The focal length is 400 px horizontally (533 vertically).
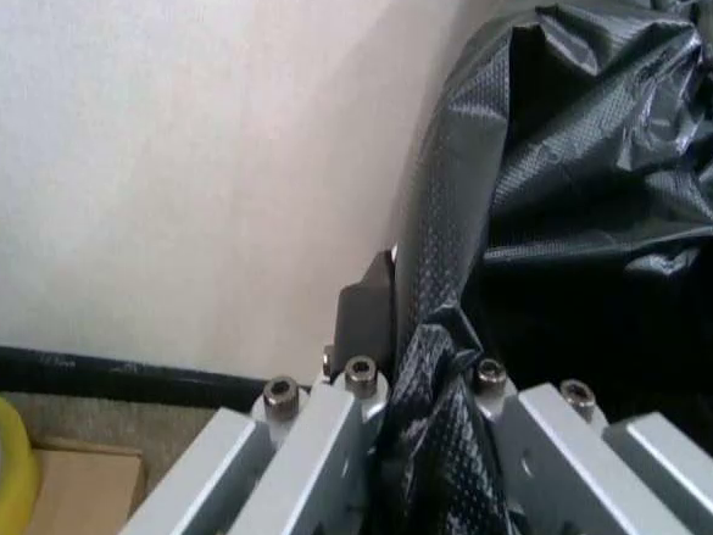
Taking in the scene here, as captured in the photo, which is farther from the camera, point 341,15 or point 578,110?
point 341,15

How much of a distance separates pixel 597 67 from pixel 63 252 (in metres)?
0.421

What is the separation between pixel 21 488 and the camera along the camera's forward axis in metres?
0.321

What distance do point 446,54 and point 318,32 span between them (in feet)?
0.336

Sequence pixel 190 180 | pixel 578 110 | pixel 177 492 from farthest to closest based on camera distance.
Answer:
pixel 190 180 > pixel 578 110 > pixel 177 492

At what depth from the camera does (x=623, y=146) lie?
0.399 ft

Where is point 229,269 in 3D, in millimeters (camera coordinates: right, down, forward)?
(-128, 2, 403)

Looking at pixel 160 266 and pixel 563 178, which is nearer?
pixel 563 178

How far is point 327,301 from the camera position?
0.441 metres

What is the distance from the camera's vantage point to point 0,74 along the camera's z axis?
11.04 inches

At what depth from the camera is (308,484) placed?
65 millimetres

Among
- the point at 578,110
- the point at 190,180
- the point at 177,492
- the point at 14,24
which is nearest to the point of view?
the point at 177,492

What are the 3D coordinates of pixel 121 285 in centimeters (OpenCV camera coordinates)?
(-23.4, 1.4, 39.6)

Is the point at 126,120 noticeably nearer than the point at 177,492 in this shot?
No

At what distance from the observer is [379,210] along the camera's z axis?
386 millimetres

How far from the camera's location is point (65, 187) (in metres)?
0.329

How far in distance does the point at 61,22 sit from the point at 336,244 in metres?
0.246

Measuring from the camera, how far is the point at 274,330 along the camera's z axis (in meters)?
0.458

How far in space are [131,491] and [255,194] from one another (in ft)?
0.813

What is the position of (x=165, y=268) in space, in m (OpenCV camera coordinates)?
(-0.188, 0.001, 0.392)

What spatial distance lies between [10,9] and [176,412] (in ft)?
1.161

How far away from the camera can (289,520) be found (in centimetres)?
6.0

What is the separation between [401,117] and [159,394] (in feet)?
1.261
